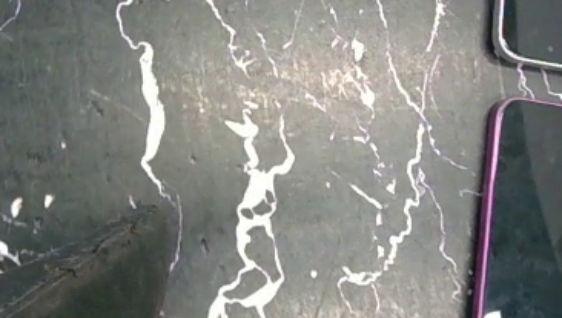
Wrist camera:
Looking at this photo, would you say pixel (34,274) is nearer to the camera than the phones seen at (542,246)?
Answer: Yes
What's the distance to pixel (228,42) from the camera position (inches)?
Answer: I'd estimate 11.4 inches.
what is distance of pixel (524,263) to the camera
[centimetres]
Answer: I'd say 30.1 centimetres.
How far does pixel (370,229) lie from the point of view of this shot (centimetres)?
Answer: Somewhere near 29.7 centimetres.
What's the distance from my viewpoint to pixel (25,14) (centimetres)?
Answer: Its depth is about 27.7 centimetres.
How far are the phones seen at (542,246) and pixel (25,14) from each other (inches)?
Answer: Best guess: 9.7 inches.
